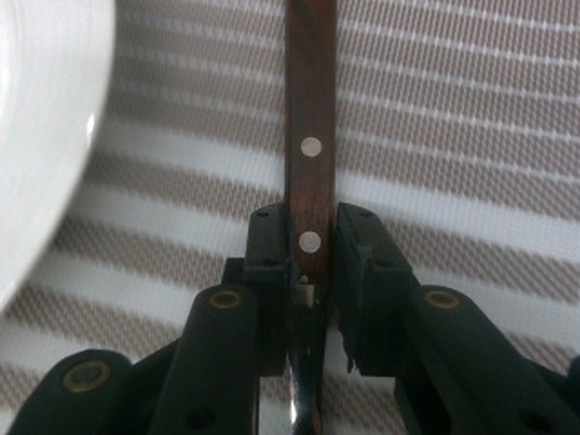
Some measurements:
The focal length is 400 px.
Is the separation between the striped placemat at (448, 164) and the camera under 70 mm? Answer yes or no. No.
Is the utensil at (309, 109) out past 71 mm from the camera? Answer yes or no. Yes.
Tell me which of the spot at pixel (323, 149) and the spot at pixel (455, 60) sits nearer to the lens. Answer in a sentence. Looking at the spot at pixel (323, 149) and the spot at pixel (455, 60), the camera sits closer to the spot at pixel (323, 149).
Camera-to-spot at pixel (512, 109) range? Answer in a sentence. Seen from the camera, the spot at pixel (512, 109) lies at a depth of 122 mm.
